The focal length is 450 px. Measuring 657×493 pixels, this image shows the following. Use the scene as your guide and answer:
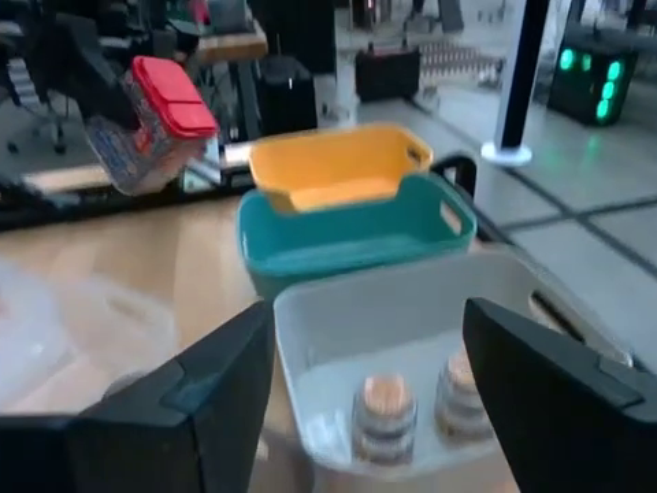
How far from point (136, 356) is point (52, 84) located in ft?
0.740

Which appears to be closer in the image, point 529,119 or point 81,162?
point 81,162

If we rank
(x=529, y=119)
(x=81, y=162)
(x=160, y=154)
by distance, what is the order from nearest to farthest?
(x=160, y=154) → (x=81, y=162) → (x=529, y=119)

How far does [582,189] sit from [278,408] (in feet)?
7.850

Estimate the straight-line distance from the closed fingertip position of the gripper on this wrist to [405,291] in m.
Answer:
0.244

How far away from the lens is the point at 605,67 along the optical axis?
277.6 centimetres

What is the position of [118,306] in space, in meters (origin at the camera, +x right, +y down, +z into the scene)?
(-0.209, 0.059, 0.436)

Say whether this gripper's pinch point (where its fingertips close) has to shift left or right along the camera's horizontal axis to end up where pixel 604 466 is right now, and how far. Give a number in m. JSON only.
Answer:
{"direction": "right", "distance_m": 0.028}

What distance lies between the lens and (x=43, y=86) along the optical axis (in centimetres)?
31.2

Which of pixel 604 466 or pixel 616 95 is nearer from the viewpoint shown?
pixel 604 466

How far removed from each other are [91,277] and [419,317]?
357 millimetres

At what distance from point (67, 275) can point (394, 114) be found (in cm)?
308.6

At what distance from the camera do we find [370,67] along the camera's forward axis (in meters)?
3.371

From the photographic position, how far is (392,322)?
0.358 metres

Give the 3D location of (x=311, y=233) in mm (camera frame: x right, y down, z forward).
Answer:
(-20, -15, 500)

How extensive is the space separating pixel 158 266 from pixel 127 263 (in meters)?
0.039

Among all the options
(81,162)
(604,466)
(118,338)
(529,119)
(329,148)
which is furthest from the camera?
(529,119)

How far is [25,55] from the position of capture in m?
0.298

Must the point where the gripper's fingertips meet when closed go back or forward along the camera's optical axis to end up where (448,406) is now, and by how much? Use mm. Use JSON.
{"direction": "forward", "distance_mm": 174}

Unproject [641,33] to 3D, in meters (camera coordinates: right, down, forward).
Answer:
(2.069, -1.409, 2.908)

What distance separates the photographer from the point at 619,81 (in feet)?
9.273

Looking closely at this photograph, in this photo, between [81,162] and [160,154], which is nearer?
[160,154]

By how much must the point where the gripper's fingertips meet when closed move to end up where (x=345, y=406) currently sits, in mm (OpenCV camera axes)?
(2, 100, 220)

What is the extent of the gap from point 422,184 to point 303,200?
0.188 metres

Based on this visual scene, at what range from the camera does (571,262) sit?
5.844ft

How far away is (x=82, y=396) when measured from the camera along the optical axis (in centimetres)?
35.1

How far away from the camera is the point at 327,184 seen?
63.3 cm
